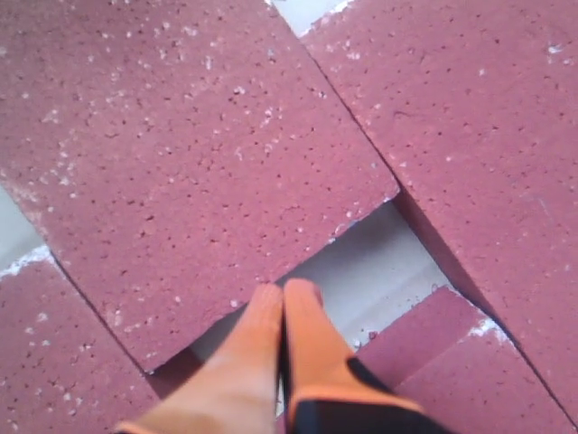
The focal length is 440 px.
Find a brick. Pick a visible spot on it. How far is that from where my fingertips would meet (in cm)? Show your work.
Where the fingertips would meet: at (286, 316), depth ≈ 12.0 cm
Brick: at (185, 157), depth ≈ 16.3 cm
Ahead = object depth - fingertip depth = 16.3 - 12.0 = 4.3 cm
Right of the fingertips ≈ -3.7 cm
Down from the fingertips ≈ -4.7 cm
Distance = √(ahead² + right² + down²) = √(4.3² + (-3.7)² + (-4.7)²) = 7.4 cm
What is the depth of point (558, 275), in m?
0.168
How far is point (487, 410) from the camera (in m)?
0.170
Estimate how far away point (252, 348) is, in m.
0.082
